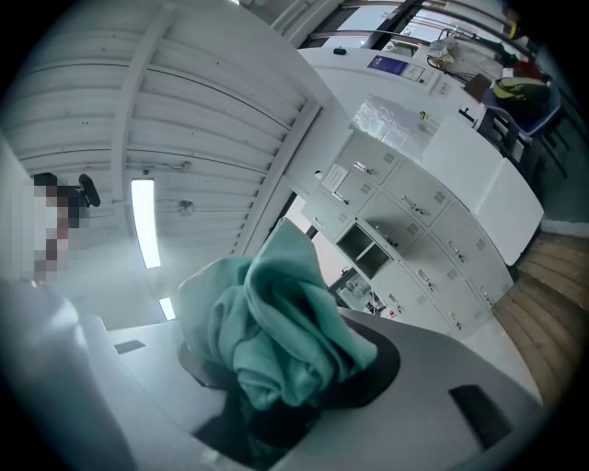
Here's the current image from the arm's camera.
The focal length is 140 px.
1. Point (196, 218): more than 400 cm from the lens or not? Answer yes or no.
No
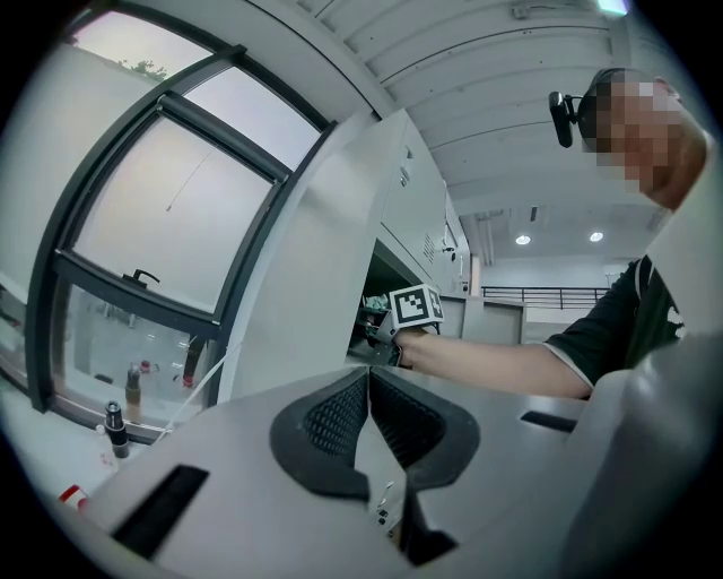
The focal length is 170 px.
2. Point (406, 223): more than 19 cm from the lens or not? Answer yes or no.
Yes
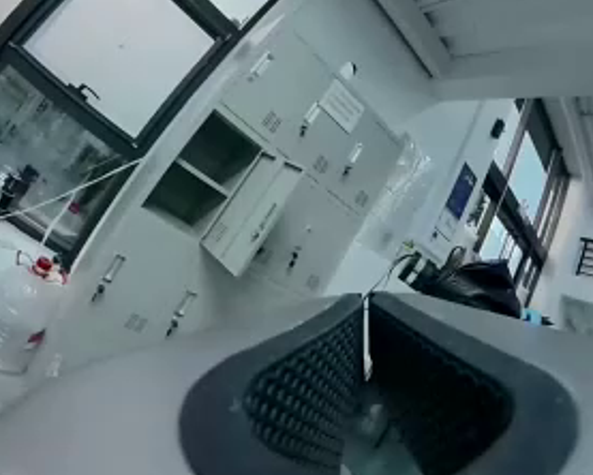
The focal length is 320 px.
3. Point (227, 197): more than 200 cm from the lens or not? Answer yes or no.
No
